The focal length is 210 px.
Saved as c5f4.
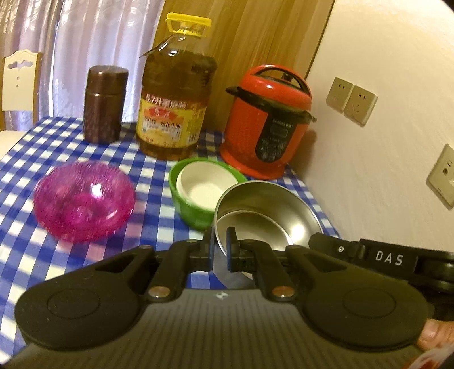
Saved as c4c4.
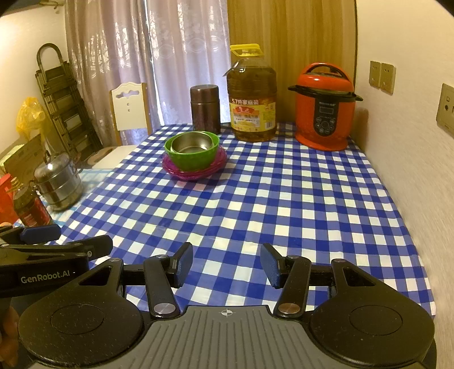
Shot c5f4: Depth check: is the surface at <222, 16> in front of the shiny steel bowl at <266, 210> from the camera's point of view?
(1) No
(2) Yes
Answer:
1
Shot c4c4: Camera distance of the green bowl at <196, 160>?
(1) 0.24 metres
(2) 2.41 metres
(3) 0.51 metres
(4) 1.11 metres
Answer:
3
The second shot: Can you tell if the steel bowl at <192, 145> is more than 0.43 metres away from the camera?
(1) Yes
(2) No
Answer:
1
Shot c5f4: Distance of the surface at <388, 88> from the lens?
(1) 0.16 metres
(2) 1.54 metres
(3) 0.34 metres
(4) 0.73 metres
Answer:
3
